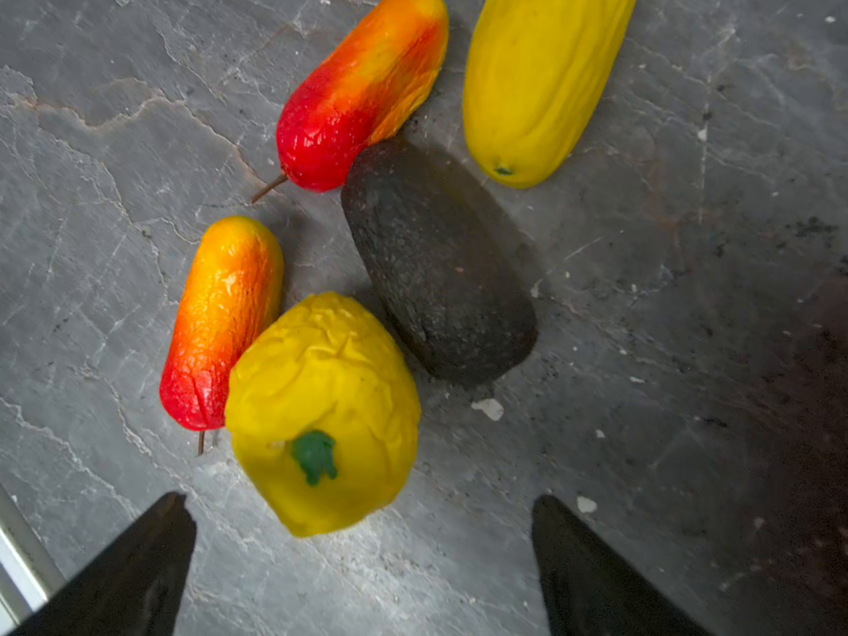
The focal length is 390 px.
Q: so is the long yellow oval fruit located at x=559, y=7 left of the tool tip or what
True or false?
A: False
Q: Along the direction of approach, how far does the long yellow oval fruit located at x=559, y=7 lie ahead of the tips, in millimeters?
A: 91 millimeters
